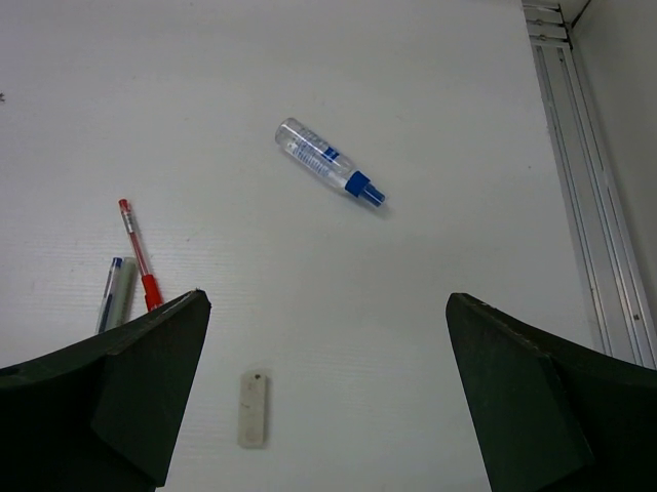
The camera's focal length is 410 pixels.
Query: How far should you strafe to line up with the small bottle in inches?
Result: right: 0.3
Query: Would moving the gripper 4 inches in its pointing direction leave it still before the small bottle?
Result: yes
Query: To get my fingers lined up with the red pen, which way and how far do I move sideways in inches?
Result: left: 5.9
Query: What's the depth to the red pen in inches? Leave out the unit.
Result: 13.8
